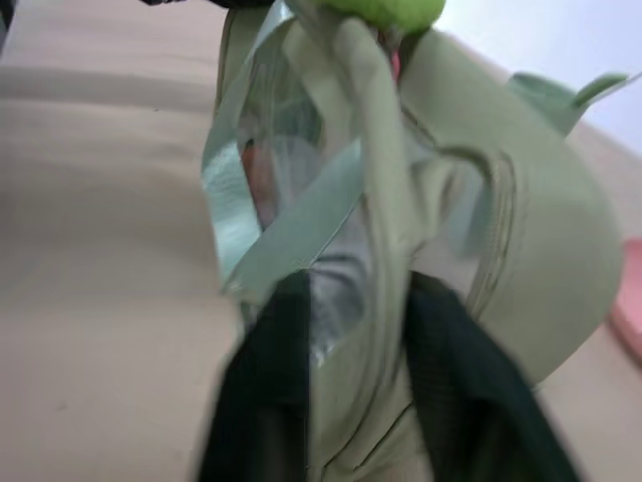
(1) How far does pixel (530, 319) sit from pixel (429, 191)? In centimetres, please. Round it.
Solution: 4
(2) In this image, which is closer: pixel (530, 319) or pixel (274, 162)?
Solution: pixel (530, 319)
(3) Which has more distance from the camera: pixel (285, 163) or pixel (429, 191)?
Solution: pixel (285, 163)
(4) Which is farther out, pixel (499, 179) or pixel (509, 373)?
Solution: pixel (499, 179)
(5) From where this photo was taken, how far away is pixel (498, 296)? In centimetres, please. Round it.
Solution: 10
(6) What distance is there between pixel (274, 162) and pixel (499, 179)? In centimetres, please. Round it.
Solution: 11
